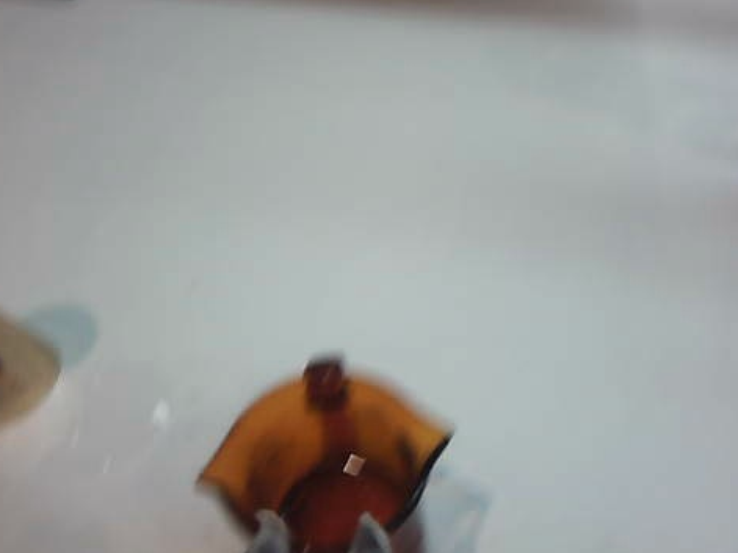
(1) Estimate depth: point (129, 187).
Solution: 40.1 cm
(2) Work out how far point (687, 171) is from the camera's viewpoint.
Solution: 36.5 cm
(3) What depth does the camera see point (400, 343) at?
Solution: 30.5 cm
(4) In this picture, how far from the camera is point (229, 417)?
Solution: 28.8 cm
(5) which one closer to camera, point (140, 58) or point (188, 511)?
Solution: point (188, 511)
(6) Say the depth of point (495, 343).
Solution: 30.0 cm
